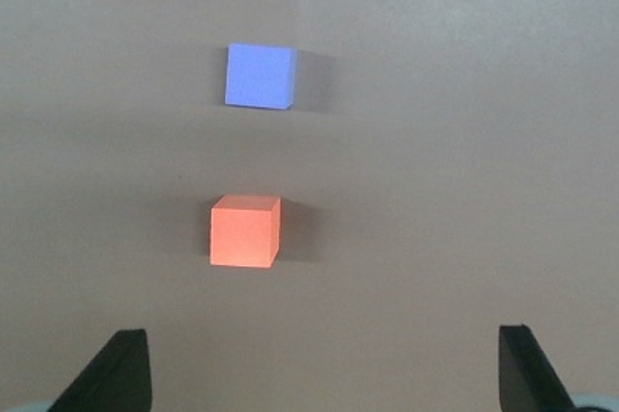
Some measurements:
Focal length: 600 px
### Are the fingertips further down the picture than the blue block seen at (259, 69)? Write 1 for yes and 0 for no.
1

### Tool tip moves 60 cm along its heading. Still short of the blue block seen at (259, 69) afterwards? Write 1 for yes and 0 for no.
0

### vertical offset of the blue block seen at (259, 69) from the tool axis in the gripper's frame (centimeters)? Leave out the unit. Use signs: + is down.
-6.2

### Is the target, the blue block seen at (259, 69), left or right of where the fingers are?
left

